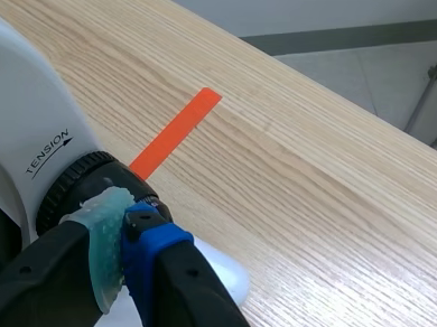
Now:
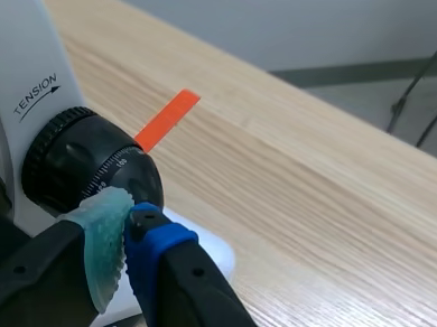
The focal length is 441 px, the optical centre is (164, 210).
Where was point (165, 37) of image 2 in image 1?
[187, 26]
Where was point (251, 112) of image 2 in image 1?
[274, 114]
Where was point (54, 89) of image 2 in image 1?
[66, 141]
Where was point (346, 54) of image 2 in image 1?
[384, 13]
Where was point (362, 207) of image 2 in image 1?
[384, 222]
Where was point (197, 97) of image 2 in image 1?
[219, 98]
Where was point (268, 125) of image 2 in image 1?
[291, 129]
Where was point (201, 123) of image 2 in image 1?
[221, 126]
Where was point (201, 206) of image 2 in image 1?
[218, 217]
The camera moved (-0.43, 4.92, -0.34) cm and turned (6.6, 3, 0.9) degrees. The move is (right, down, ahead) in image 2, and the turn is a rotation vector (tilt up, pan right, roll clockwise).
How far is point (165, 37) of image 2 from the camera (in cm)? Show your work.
Match in image 1: (187, 26)
Lens distortion: small
Corrected for the turn = (187, 26) rotated by (-6.6, -3, -0.9) degrees = (161, 83)
Parallax in y = 83 - 37 = 46 px
Pixels from centre = 83 - 210 = -127 px
Depth = (focal length · move down - pixels from centre · move ahead) / parallax = (441 · 4.92 - (-127) · (-0.34)) / 46 = (2169.72 - 43.18) / 46 = 2126.54 / 46 = 46.2 cm
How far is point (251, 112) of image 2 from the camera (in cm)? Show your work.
Match in image 1: (274, 114)
Lens distortion: small
Corrected for the turn = (274, 114) rotated by (-6.6, -3, -0.9) degrees = (247, 165)
Parallax in y = 165 - 112 = 53 px
Pixels from centre = 165 - 210 = -45 px
Depth = (focal length · move down - pixels from centre · move ahead) / parallax = (441 · 4.92 - (-45) · (-0.34)) / 53 = (2169.72 - 15.3) / 53 = 2154.42 / 53 = 40.6 cm
